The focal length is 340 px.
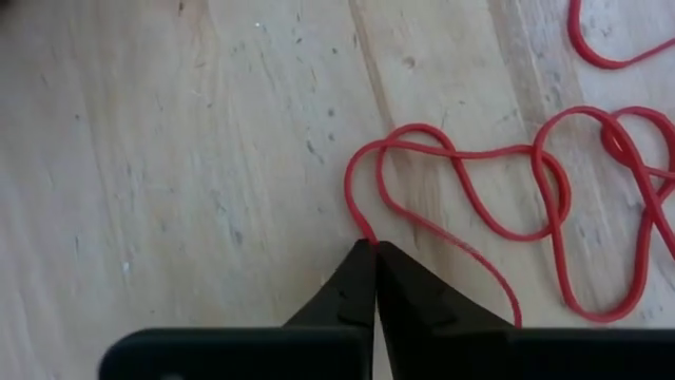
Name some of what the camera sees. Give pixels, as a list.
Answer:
- red rubber band (475, 200)

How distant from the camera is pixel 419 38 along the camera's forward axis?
0.113 meters

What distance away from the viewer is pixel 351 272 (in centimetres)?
8.1

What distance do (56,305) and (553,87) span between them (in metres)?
0.181

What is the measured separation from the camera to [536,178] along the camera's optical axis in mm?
113

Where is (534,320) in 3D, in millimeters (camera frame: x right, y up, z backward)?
(64, -42, -113)

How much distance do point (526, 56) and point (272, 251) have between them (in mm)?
107

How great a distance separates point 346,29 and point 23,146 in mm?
114

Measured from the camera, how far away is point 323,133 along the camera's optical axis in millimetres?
113

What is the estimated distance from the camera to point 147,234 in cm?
11.3

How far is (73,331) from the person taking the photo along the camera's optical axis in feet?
0.370

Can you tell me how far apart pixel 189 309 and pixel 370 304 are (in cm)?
7.3

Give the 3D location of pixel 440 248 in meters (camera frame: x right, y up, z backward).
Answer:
(0.033, -0.018, -0.113)

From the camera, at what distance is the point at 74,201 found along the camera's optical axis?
4.43 inches

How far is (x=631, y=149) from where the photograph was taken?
10.8 cm
